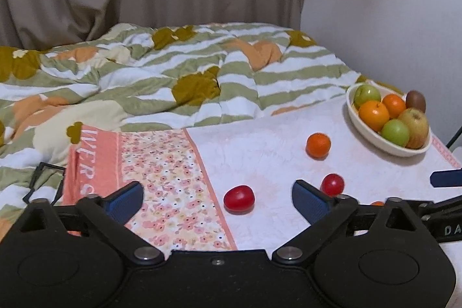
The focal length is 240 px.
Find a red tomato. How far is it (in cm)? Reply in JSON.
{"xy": [238, 200], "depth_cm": 26.1}
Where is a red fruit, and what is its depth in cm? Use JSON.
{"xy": [332, 185], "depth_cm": 27.2}
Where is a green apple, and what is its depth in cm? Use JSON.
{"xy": [395, 131], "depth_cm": 31.2}
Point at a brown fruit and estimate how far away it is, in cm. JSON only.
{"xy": [415, 99], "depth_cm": 35.6}
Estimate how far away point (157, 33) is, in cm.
107.1
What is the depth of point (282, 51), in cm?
100.3
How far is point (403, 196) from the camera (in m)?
0.275
